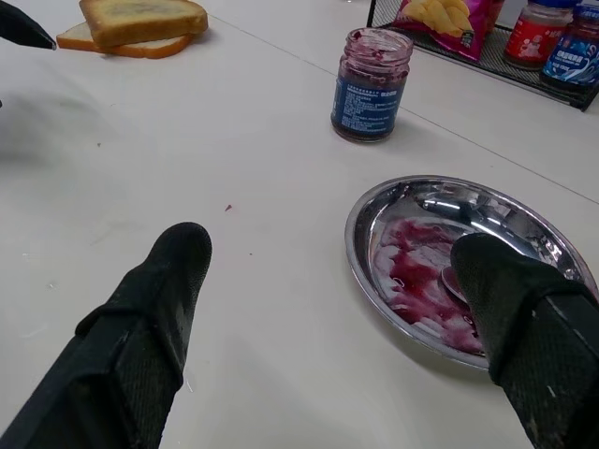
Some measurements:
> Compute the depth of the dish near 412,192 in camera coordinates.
~10.3 inches
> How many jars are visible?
There are three jars visible.
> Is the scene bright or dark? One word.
Bright
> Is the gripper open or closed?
The gripper is open.
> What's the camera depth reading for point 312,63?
~17.5 inches
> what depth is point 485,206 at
~10.1 inches
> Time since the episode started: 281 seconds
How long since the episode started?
281 seconds
